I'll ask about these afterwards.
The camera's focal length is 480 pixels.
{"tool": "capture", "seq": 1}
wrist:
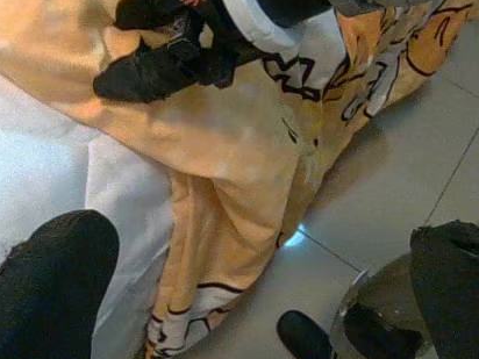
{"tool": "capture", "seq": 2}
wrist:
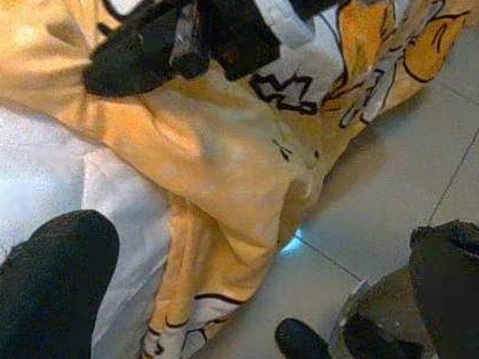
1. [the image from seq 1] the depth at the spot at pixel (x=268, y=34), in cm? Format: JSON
{"answer_cm": 20.2}
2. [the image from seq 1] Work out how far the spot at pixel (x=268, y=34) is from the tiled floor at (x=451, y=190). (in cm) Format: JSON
{"answer_cm": 89.8}
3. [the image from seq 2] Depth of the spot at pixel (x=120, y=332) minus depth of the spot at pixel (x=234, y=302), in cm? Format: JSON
{"answer_cm": -8.9}
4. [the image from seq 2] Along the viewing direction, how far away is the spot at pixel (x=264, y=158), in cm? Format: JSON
{"answer_cm": 31.9}
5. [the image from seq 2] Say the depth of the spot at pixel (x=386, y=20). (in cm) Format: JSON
{"answer_cm": 47.2}
